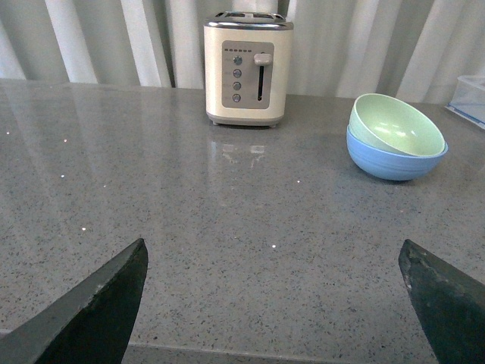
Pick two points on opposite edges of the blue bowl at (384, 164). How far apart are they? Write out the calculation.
Actual span: about 11.5 cm
Edge pixels: (348, 150), (437, 165)
Span in pixels = sqrt((437 - 348)^2 + (165 - 150)^2) = 90 px
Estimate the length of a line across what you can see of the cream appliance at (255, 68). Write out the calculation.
Actual span: about 14.1 cm
Edge pixels: (205, 67), (288, 70)
Span in pixels = sqrt((288 - 205)^2 + (70 - 67)^2) = 83 px
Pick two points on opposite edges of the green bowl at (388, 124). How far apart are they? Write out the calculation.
Actual span: about 13.5 cm
Edge pixels: (352, 112), (444, 142)
Span in pixels = sqrt((444 - 352)^2 + (142 - 112)^2) = 97 px
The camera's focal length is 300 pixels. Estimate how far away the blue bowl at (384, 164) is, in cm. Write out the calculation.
Distance = focal length * actual span / span in pixels = 300 * 11.5 / 90 = 38.3 cm
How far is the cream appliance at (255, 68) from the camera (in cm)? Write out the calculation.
Distance = focal length * actual span / span in pixels = 300 * 14.1 / 83 = 51.0 cm
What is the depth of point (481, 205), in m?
0.39
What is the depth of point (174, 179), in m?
0.41
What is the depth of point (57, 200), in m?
0.36
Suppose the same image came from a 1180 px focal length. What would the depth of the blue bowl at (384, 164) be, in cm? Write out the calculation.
Distance = focal length * actual span / span in pixels = 1180 * 11.5 / 90 = 150.8 cm
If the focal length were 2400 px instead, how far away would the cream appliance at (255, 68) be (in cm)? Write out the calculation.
Distance = focal length * actual span / span in pixels = 2400 * 14.1 / 83 = 407.7 cm
